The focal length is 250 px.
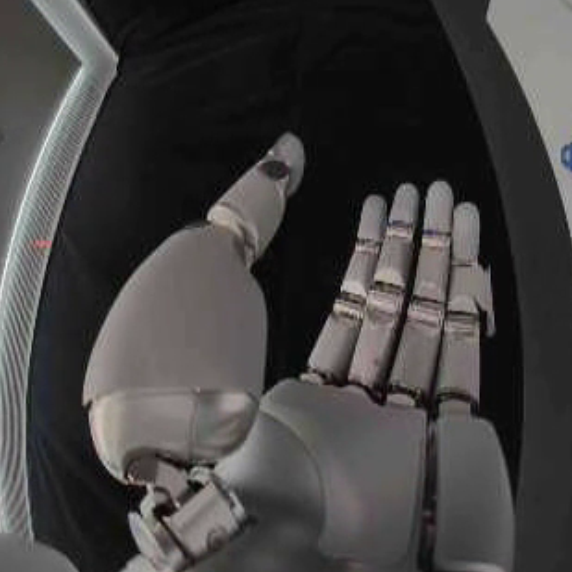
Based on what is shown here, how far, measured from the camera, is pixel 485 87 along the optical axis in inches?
9.35

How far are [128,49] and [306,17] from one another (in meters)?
1.349

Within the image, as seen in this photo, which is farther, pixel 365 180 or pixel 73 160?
pixel 73 160

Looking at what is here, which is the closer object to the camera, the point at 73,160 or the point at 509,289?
the point at 509,289

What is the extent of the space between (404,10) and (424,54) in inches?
8.11

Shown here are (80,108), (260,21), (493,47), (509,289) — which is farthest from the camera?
(80,108)

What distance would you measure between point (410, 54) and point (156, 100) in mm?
1077

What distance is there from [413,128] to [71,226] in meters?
1.605

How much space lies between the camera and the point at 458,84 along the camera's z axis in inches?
20.44

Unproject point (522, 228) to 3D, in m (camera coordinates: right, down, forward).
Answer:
(0.279, -0.043, 0.219)

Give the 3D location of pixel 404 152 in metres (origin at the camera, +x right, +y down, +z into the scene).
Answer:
(0.295, -0.258, 0.555)

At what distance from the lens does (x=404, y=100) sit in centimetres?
57.1

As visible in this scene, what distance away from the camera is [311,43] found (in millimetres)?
704

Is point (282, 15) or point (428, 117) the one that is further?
point (282, 15)

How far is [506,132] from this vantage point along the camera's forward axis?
0.715 feet

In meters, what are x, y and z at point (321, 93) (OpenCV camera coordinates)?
(0.104, -0.453, 0.662)

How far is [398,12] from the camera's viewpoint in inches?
23.99

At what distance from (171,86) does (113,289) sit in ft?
2.490

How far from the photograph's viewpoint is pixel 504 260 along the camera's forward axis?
430 millimetres

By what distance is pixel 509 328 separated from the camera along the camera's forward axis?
1.310 feet

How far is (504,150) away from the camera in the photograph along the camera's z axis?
23.0cm

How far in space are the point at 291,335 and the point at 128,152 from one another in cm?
101.0

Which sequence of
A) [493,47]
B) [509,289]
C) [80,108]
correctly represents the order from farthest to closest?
[80,108] > [509,289] > [493,47]
